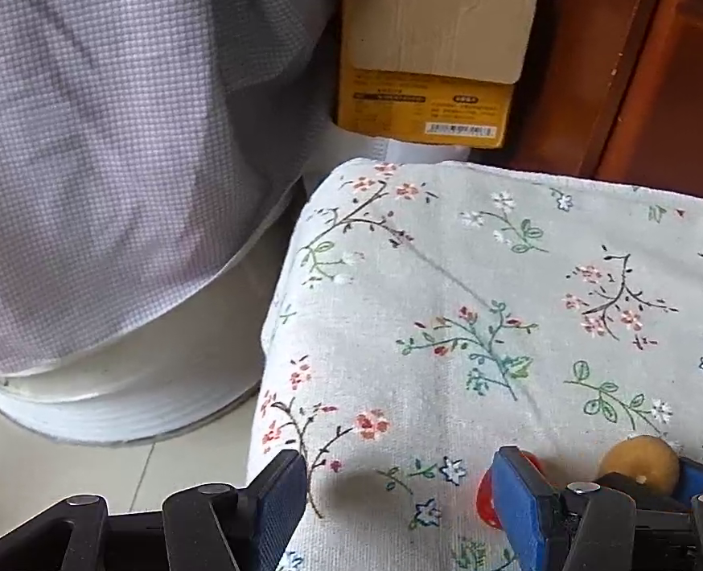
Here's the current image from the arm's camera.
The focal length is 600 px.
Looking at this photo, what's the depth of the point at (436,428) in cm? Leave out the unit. 19.5
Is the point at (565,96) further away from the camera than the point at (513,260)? yes
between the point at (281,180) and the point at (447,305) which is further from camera point at (281,180)
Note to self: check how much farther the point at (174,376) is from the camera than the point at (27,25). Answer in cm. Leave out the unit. 22.7
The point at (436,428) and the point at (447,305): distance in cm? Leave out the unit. 5.6
